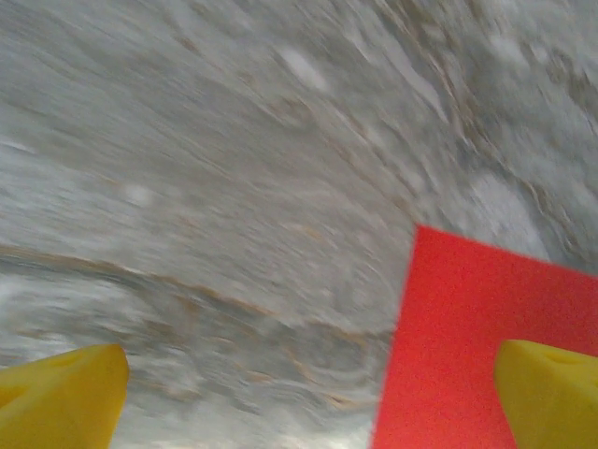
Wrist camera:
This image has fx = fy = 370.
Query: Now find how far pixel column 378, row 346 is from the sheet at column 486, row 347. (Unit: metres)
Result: 0.085
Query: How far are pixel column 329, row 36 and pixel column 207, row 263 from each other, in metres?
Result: 0.148
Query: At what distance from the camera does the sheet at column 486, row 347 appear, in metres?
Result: 0.251
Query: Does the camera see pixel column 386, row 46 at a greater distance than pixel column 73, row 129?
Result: yes
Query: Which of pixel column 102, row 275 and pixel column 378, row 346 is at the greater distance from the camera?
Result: pixel column 378, row 346
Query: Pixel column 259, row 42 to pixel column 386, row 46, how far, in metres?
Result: 0.081
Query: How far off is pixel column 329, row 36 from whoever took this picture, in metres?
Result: 0.214
